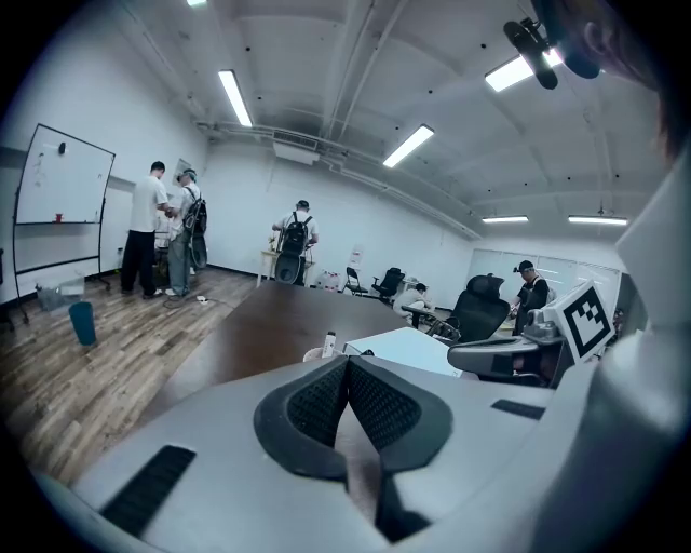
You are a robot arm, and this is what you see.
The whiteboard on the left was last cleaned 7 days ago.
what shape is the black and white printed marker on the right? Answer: roughly square
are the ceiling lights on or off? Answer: The ceiling lights are on.
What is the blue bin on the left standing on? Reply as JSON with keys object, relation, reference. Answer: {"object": "blue bin", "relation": "on", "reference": "floor"}
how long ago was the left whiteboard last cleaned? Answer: It was last cleaned 7 days ago.
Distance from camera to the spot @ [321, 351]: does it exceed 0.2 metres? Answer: Yep.
